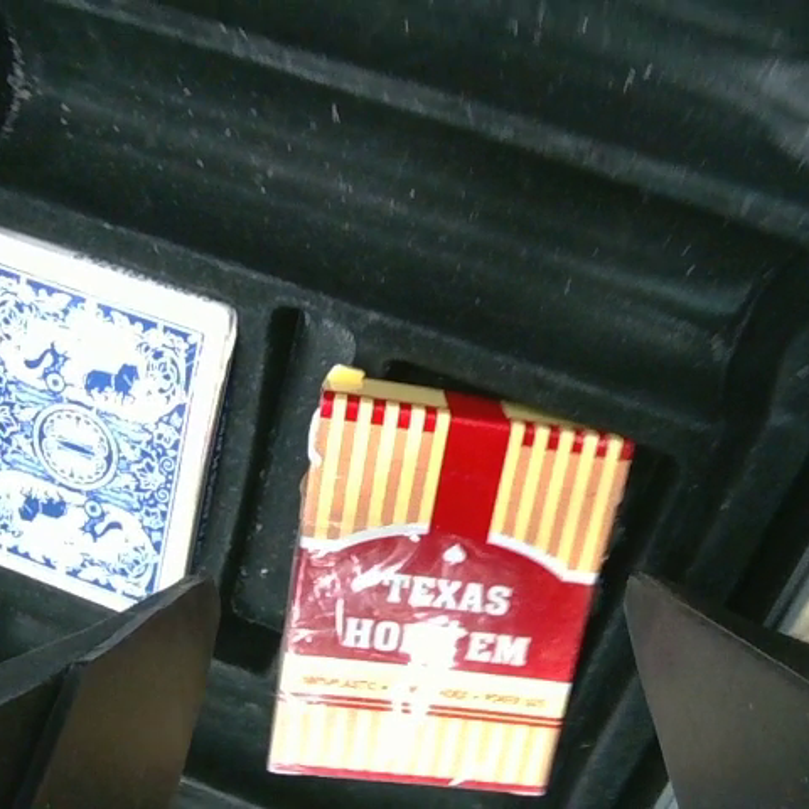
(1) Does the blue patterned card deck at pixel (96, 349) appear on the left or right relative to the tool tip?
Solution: My answer: left.
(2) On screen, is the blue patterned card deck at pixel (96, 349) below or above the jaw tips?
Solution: The blue patterned card deck at pixel (96, 349) appears above the jaw tips in the photo.
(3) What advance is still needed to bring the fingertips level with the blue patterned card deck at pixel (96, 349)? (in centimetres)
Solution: That'd be 5.1 cm.
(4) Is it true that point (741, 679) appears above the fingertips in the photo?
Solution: No.
